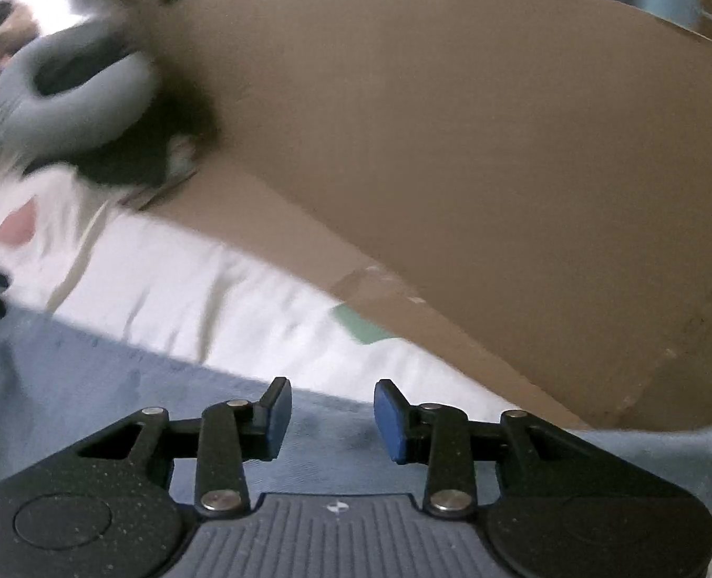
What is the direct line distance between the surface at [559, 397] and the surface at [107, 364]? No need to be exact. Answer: around 285 mm
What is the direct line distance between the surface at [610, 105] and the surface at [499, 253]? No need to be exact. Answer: around 97 mm
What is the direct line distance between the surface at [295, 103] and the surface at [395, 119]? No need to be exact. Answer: around 103 mm
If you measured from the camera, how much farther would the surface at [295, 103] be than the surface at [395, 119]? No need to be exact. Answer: around 67 mm
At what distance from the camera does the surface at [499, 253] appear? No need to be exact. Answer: around 185 mm
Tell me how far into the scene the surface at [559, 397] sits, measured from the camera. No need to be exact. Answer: around 194 mm
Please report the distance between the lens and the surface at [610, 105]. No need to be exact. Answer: around 100 mm
